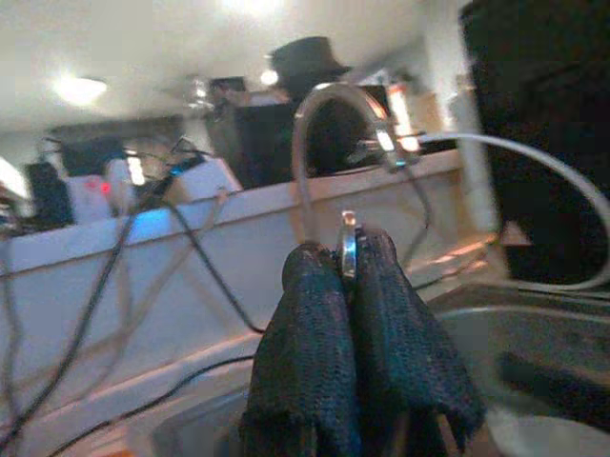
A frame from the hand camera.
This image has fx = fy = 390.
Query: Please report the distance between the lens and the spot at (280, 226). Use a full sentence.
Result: In this image, the depth of the spot at (280, 226) is roughly 56.2 cm.
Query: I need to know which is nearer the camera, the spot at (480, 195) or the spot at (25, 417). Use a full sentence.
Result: Looking at the spot at (480, 195) and the spot at (25, 417), what sits nearer the lens is the spot at (25, 417).
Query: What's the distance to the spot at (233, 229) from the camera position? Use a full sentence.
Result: From where the picture was taken, the spot at (233, 229) is about 52.6 cm away.
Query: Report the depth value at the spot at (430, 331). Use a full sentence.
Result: Along the camera's viewing axis, the spot at (430, 331) is 6.6 cm out.
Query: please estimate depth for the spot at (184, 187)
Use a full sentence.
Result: The spot at (184, 187) lies at roughly 47.5 cm from the camera.
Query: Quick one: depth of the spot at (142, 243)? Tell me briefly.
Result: The depth at the spot at (142, 243) is 46.6 cm.
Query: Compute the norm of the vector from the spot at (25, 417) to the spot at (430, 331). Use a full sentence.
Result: The distance from the spot at (25, 417) to the spot at (430, 331) is 48.1 cm.
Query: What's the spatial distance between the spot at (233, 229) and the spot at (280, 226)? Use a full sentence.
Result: The spot at (280, 226) lies at a distance from the spot at (233, 229) of about 7.2 cm.
